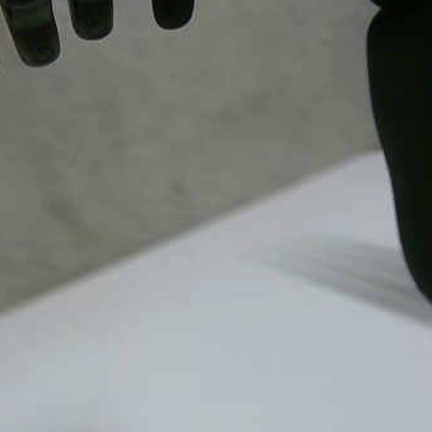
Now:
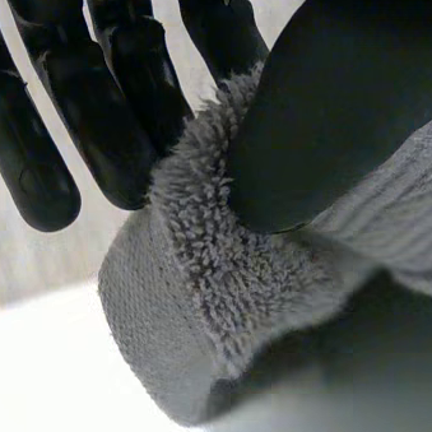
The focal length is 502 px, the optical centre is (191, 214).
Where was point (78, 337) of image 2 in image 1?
out of view
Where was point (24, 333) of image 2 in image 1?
out of view
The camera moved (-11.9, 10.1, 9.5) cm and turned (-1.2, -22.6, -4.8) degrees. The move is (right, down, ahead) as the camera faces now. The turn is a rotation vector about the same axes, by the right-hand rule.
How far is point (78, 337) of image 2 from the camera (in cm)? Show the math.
In image 1: out of view, so can't triangulate
Estimated depth ≈ 45.6 cm
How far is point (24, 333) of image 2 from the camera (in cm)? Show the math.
In image 1: out of view, so can't triangulate
Estimated depth ≈ 51.1 cm
